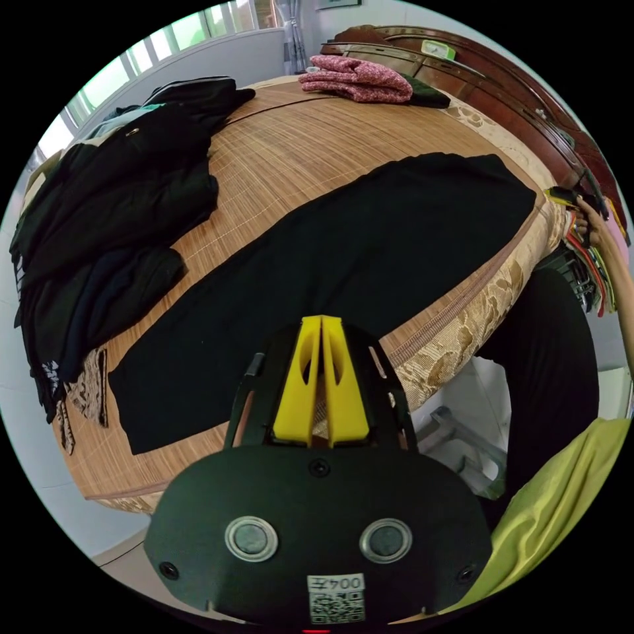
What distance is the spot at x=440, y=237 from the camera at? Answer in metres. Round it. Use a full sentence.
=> From where the picture was taken, the spot at x=440, y=237 is about 0.20 metres away.
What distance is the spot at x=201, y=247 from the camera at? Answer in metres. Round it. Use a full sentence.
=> From where the picture was taken, the spot at x=201, y=247 is about 0.23 metres away.
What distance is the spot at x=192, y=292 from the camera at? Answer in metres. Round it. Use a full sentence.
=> From where the picture was taken, the spot at x=192, y=292 is about 0.21 metres away.
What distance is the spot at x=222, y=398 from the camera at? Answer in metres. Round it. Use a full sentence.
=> From where the picture was taken, the spot at x=222, y=398 is about 0.18 metres away.
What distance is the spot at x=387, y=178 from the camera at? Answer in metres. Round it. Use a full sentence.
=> From where the picture was taken, the spot at x=387, y=178 is about 0.22 metres away.
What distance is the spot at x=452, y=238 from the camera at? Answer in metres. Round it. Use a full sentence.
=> From where the picture was taken, the spot at x=452, y=238 is about 0.20 metres away.
